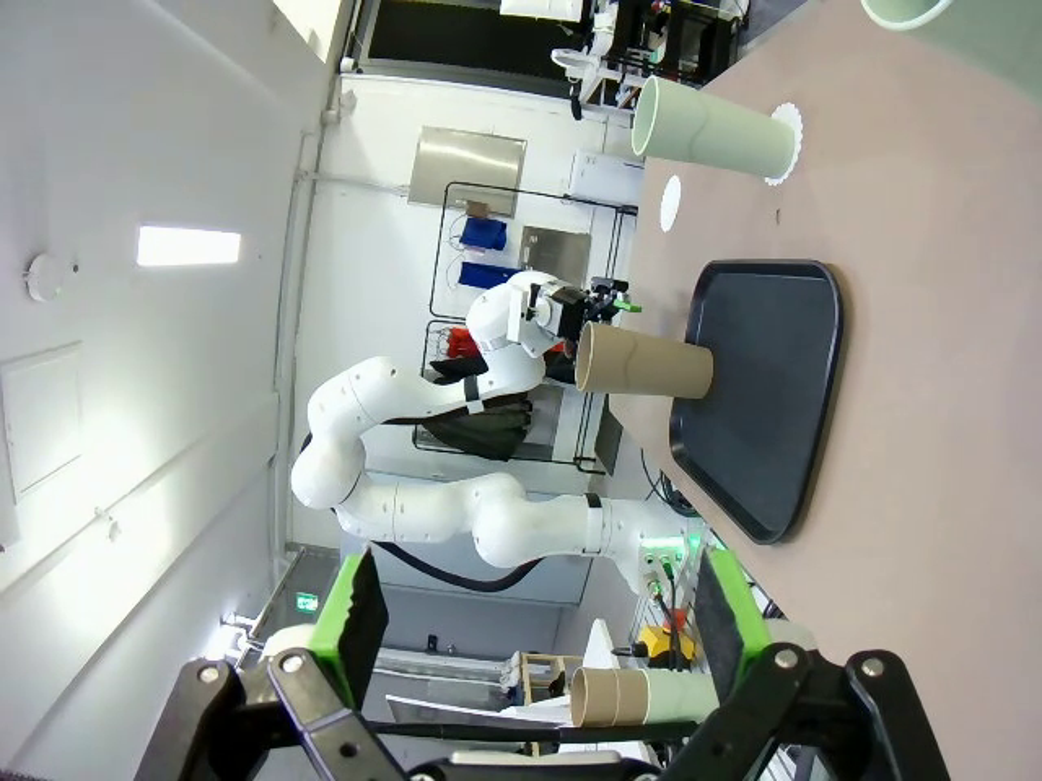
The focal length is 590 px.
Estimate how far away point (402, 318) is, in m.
4.38
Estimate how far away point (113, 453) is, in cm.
229.0
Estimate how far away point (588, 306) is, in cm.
83.8
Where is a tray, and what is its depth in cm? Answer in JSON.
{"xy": [769, 318], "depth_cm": 56.7}
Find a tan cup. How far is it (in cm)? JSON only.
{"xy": [621, 362], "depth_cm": 66.9}
